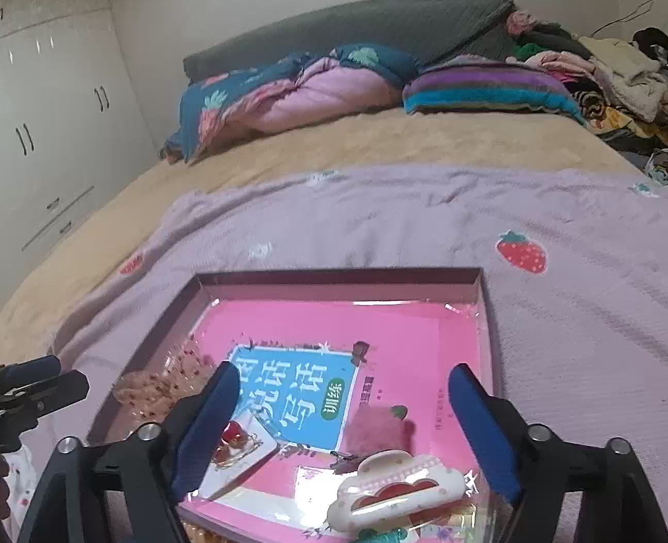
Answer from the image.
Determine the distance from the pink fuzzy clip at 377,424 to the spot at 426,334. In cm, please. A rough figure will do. 10 centimetres.
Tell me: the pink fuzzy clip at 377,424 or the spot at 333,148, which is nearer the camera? The pink fuzzy clip at 377,424.
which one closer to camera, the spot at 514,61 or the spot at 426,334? The spot at 426,334.
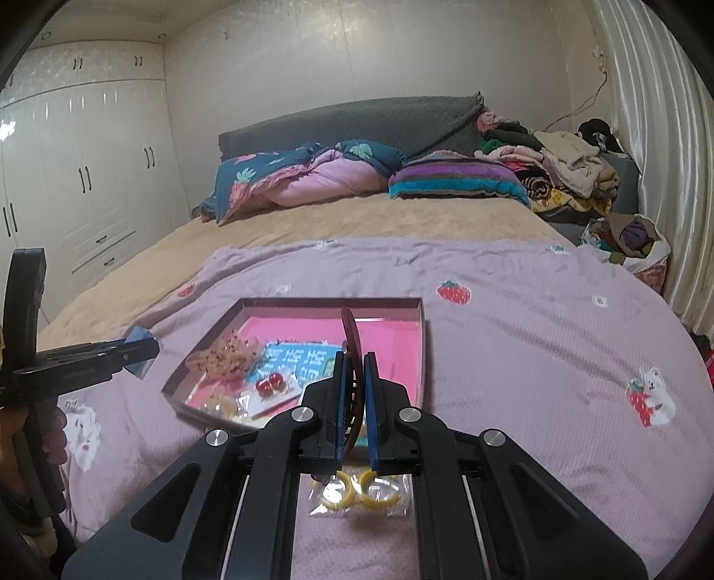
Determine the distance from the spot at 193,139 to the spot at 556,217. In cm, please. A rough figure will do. 308 centimetres.
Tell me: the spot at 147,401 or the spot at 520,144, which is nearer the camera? The spot at 147,401.
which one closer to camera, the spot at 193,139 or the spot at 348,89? The spot at 348,89.
